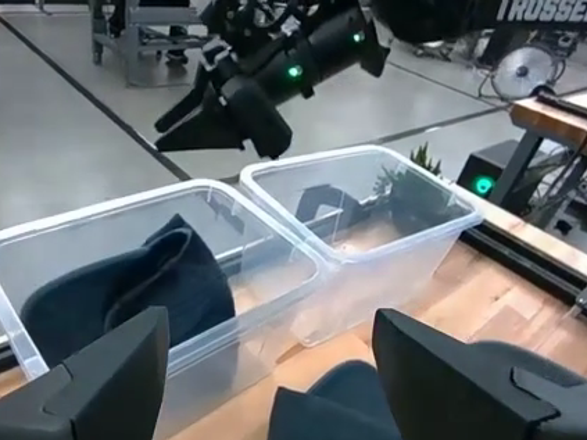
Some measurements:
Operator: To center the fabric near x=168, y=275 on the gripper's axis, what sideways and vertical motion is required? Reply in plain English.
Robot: To line the gripper up with the fabric near x=168, y=275 in its own frame, it should move 7.9 centimeters left and 11.5 centimeters down.
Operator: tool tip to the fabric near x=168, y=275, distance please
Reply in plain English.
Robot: The distance from the fingertips to the fabric near x=168, y=275 is 34.2 centimeters.
